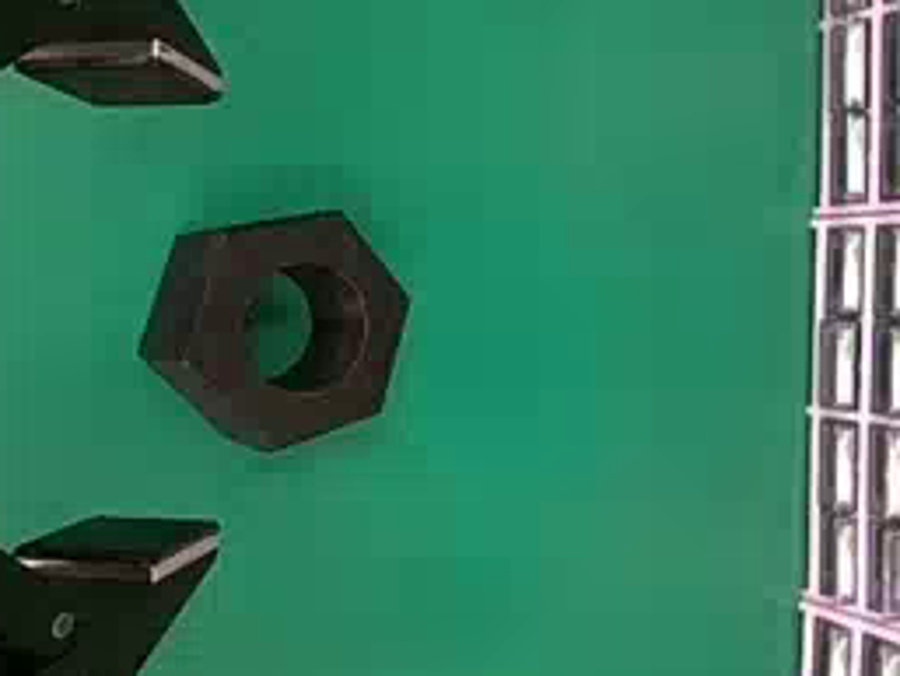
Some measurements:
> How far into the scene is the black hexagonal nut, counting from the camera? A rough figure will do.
0.26 m
